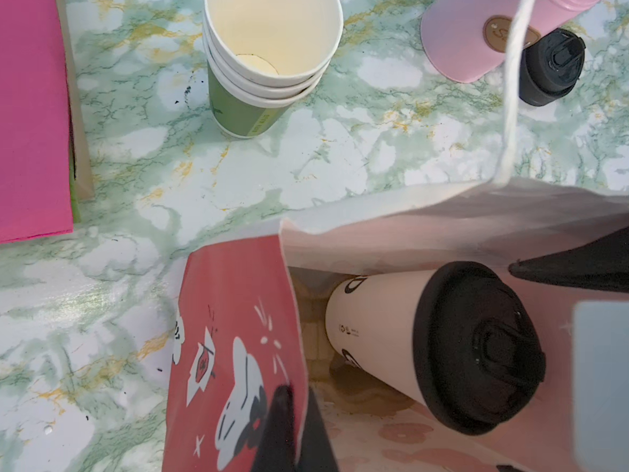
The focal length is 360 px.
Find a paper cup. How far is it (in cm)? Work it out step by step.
Location: (274, 15)
Edges: (204, 13), (342, 13)
Span in the image = 342 − 204 = 138 px
Physical span ≈ 9.0 cm
Depth = focal length × physical span ÷ span in the image = 360 × 9.0 ÷ 138 = 23.5 cm
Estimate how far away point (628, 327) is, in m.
0.063
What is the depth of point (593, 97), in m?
0.524
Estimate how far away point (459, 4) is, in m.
0.385
